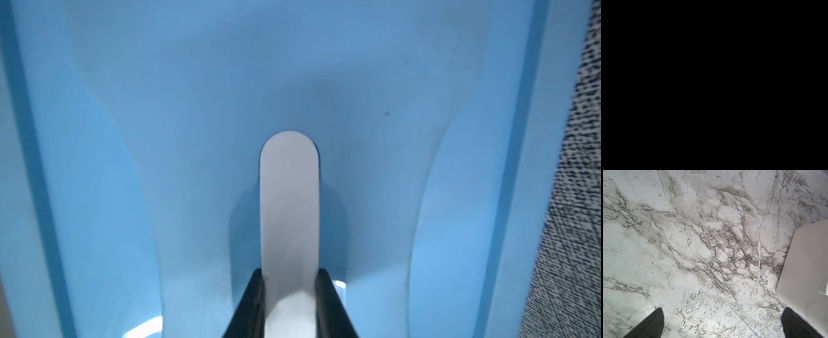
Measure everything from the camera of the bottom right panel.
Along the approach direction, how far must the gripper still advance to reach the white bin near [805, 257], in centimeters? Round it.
approx. 16 centimeters
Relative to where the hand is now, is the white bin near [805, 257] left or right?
right
